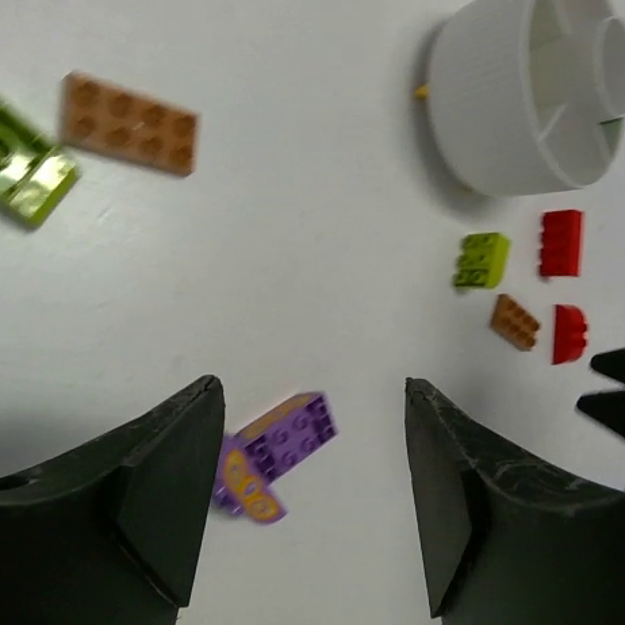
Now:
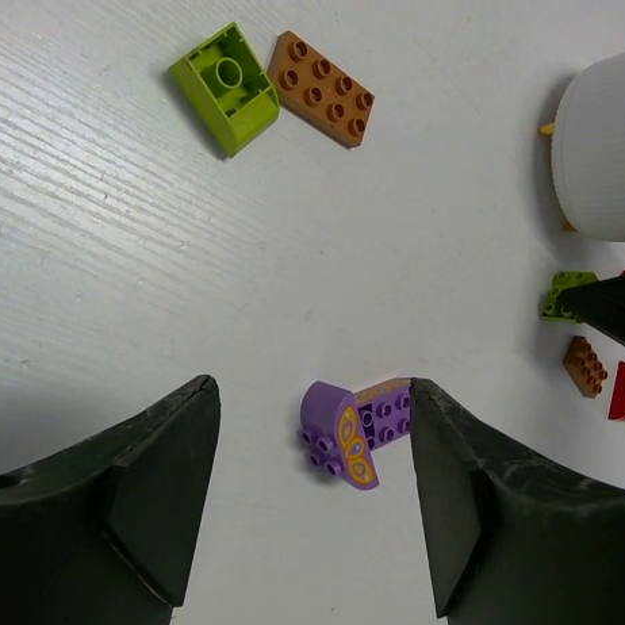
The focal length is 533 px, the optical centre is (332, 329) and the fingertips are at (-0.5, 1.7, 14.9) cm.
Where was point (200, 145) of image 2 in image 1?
out of view
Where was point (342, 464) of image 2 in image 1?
[240, 506]
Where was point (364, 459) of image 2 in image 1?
[263, 495]
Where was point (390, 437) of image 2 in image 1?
[294, 461]
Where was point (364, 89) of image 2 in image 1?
[181, 113]
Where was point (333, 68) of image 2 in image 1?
[135, 101]
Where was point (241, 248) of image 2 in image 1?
[81, 315]
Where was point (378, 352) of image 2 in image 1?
[268, 376]
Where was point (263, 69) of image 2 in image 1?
[44, 127]
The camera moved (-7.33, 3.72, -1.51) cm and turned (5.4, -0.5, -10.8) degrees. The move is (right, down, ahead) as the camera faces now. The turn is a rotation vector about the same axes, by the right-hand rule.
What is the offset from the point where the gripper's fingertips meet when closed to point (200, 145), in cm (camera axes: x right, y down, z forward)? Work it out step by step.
Same point in image 1: out of view, so can't triangulate
Depth by eye ≈ 25.4 cm
Right of the camera = (x - centre x) * depth / focal length = (200 - 332) * 25.4 / 533 = -6.3 cm
Down from the camera = (y - centre y) * depth / focal length = (145 - 329) * 25.4 / 533 = -8.8 cm
From the fingertips = (right, down, depth) - fingertips = (-6.3, -8.8, 25.4) - (-0.5, 1.7, 14.9) = (-5.8, -10.5, 10.5) cm
Would the fingertips close on that exact spot? no
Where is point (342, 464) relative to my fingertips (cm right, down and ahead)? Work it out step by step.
Same point in image 1: (240, 506)
Lens distortion: small
Without the rotation = (240, 506) rotated by (-5.4, 0.5, 10.8) degrees = (204, 542)
Parallax in x = 204 - 342 = -138 px
Pixels from centre = 204 - 332 = -128 px
Depth = (focal length * move right - pixels from centre * move ahead) / parallax = (533 * (-7.33) - (-128) * (-1.51)) / (-138) = (-3906.89 - 193.28) / (-138) = -4100.17 / (-138) = 29.7 cm
Right of the camera = (x - centre x) * depth / focal length = (342 - 332) * 29.7 / 533 = 0.6 cm
Down from the camera = (y - centre y) * depth / focal length = (464 - 329) * 29.7 / 533 = 7.5 cm
From the fingertips = (right, down, depth) - fingertips = (0.6, 7.5, 29.7) - (-0.5, 1.7, 14.9) = (1.1, 5.8, 14.8) cm
Would the fingertips close on that exact spot? no
